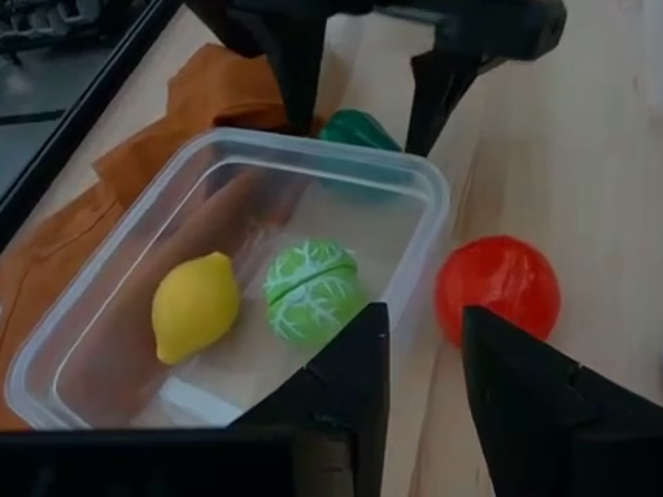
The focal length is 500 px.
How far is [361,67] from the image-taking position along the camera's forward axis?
1.283 ft

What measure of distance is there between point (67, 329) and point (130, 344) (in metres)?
0.034

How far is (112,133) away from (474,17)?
39.6 cm

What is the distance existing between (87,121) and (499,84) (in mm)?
396

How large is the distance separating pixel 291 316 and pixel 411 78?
215 millimetres

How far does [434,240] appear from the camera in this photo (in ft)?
0.636

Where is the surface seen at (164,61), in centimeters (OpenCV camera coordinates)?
(-17.1, -19.4, 53.6)

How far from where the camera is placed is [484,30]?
19.3 cm

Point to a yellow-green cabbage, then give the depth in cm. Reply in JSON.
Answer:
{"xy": [309, 288], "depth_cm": 23.3}

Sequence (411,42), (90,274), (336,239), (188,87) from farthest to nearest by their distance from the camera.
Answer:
(188,87) > (411,42) > (336,239) > (90,274)

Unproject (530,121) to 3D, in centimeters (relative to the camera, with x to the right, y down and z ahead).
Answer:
(12.1, -7.7, 29.3)

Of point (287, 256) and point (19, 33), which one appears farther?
point (19, 33)

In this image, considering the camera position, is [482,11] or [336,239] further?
[336,239]

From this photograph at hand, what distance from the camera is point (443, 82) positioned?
0.223 meters

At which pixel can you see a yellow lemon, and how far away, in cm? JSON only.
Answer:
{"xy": [194, 305], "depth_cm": 26.6}

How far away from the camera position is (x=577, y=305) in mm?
222

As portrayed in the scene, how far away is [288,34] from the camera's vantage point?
274 millimetres

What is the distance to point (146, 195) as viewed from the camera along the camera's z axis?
0.925 feet

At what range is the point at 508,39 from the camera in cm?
18.9
